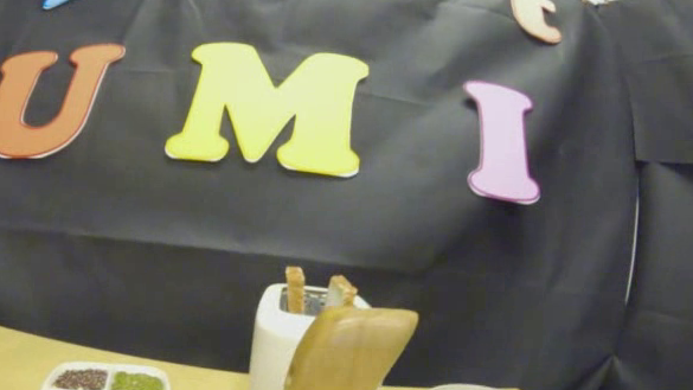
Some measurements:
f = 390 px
(1) Which one is farther, camera-wise: point (38,181) or the wooden spoon at (334,389)?
Solution: point (38,181)
(2) How far away from the viewer does point (223,101) sit, in cm? Number only.
Solution: 68.6
(3) Checking: how far is point (431,103) from my camera right now, in cm? Number only.
Solution: 76.5
(4) Camera distance of point (17,142), in cm? Number only.
Solution: 53.7
